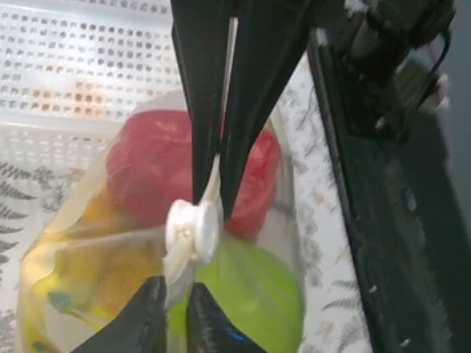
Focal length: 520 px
Query: Would a person facing the camera see the green apple near (252, 284) to the left of the red pepper near (148, 163)? Answer in JSON.
Result: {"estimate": "yes"}
Query: Setting something down next to the red pepper near (148, 163) but not between the green apple near (252, 284) and the red pepper near (148, 163), which side of the red pepper near (148, 163) should it go, left or right? Answer in JSON.
Result: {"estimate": "left"}
